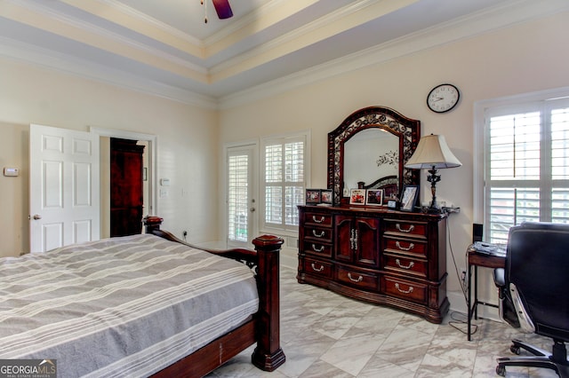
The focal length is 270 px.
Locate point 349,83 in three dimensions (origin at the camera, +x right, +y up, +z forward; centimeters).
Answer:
(87, 141, 364)

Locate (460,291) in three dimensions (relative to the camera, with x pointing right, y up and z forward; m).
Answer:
(1.82, -1.07, 2.83)

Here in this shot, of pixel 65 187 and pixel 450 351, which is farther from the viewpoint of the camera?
pixel 65 187

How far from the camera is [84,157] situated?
3688mm

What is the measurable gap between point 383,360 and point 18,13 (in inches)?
186

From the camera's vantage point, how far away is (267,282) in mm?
1870

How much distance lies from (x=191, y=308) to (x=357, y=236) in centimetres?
206

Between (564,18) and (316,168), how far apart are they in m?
2.78

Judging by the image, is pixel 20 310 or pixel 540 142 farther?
pixel 540 142

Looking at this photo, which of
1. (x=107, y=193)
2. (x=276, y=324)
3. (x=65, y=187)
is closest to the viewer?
(x=276, y=324)

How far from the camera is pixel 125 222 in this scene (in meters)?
5.30

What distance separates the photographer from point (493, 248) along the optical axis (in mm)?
2254

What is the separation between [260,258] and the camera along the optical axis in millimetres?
1896

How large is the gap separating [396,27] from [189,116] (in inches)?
145

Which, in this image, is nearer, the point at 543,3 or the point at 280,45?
the point at 543,3

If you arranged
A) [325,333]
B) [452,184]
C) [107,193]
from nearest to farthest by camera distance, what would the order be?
[325,333], [452,184], [107,193]

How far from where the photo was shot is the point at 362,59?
3.48m

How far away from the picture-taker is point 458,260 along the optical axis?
2854 mm

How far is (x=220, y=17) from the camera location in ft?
8.22

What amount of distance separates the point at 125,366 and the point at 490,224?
123 inches

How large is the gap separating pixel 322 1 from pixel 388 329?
326cm

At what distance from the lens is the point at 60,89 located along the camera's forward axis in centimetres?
360

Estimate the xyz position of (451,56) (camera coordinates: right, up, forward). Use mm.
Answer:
(1759, 1402, 2875)
